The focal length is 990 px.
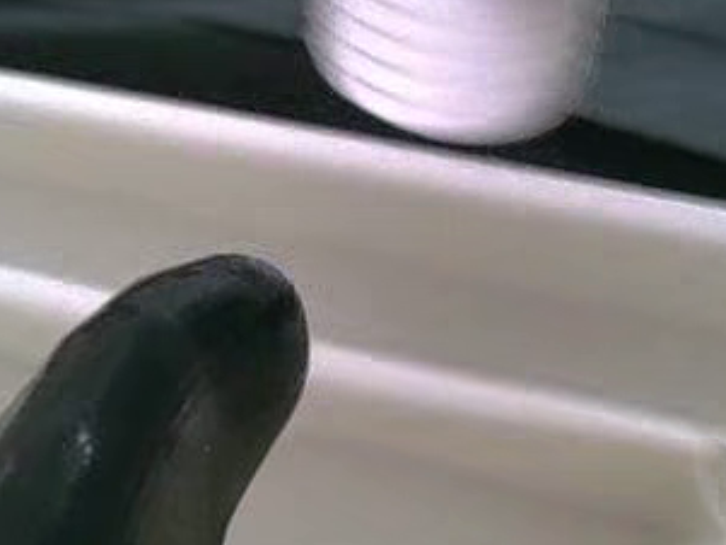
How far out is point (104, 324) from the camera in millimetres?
79

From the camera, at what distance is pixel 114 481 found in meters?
0.07

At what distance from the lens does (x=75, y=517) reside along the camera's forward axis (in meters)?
0.06

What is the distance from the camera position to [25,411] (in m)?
0.07

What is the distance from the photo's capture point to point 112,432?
6.8 centimetres

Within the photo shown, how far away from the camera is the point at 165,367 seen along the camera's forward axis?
7.5cm

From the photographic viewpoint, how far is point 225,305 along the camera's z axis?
0.286 ft

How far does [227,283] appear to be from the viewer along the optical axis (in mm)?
91

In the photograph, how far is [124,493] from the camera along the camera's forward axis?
6.6 cm
